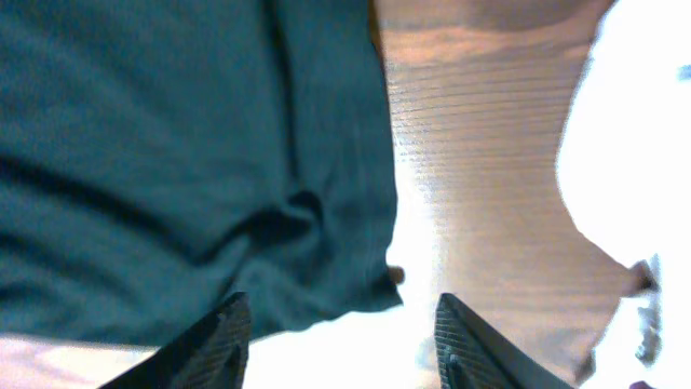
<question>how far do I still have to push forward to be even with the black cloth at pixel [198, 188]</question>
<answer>124 mm</answer>
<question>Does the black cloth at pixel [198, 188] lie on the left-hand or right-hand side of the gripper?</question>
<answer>left</answer>
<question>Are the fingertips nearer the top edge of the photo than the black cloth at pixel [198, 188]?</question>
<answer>no</answer>
